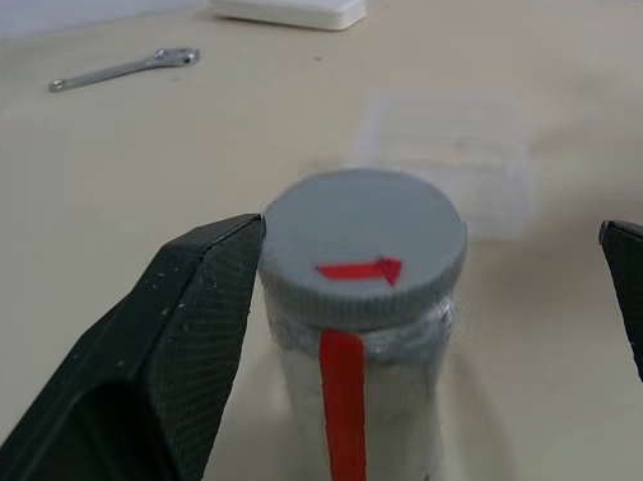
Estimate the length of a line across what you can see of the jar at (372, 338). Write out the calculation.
Physical size ≈ 3.7 cm
Opposite edges: (270, 329), (445, 346)
Apparent size = sqrt((445 - 270)^2 + (346 - 329)^2) = 176 px
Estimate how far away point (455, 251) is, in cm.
10.1
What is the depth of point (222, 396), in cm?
7.8
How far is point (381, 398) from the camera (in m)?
0.102
